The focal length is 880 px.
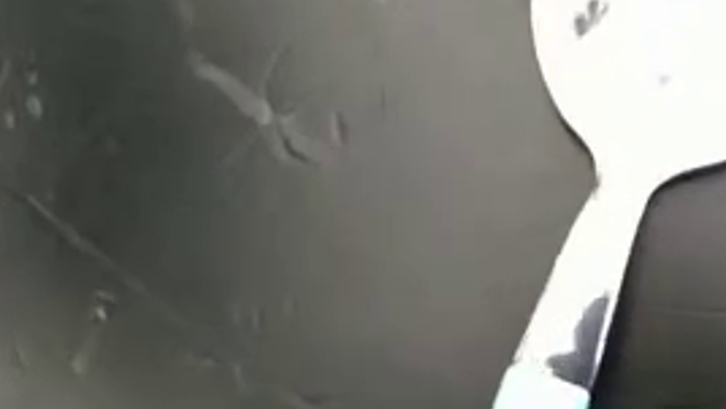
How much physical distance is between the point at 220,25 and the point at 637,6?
52mm

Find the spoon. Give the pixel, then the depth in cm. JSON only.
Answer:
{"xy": [608, 283], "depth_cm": 9.4}

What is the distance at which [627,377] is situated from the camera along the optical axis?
9.4cm

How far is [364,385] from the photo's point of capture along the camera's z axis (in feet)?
0.34

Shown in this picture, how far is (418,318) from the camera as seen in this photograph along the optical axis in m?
0.10

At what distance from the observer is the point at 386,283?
0.341 feet

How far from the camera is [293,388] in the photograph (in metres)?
0.10

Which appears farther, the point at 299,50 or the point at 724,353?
the point at 299,50

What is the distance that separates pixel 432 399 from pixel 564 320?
0.02 meters

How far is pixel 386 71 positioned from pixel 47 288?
0.174ft

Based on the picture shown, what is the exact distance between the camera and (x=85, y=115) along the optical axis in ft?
0.39

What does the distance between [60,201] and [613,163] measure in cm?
7.2

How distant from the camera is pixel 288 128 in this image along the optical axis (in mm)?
111

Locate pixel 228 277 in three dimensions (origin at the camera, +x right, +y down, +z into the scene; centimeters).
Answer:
(-1.7, 0.9, 11.0)

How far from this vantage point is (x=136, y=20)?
0.12 m

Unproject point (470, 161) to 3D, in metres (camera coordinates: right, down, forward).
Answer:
(0.013, -0.005, 0.103)

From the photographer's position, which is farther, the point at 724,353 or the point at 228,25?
the point at 228,25
